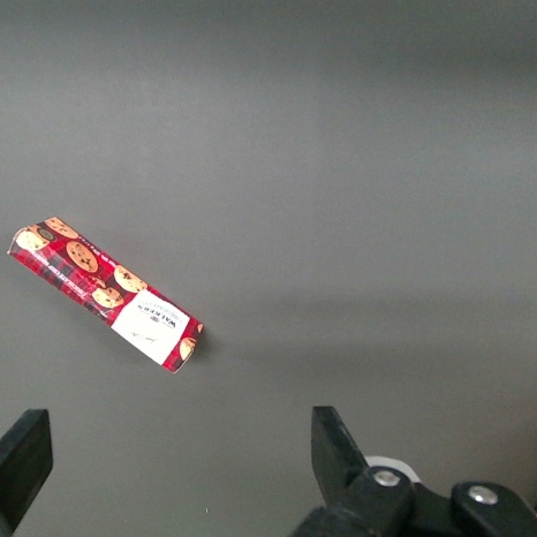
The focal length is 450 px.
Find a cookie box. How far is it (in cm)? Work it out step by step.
Location: (50, 248)
Edges: (23, 228), (192, 352)
Span in the image = √((192 - 23)² + (352 - 228)²) = 210 px
Physical span ≈ 24.0 cm
Depth = focal length × physical span / span in the image = 450 × 24.0 / 210 = 51.4 cm
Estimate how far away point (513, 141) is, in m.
0.523
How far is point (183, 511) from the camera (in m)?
0.619
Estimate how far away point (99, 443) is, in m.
0.595
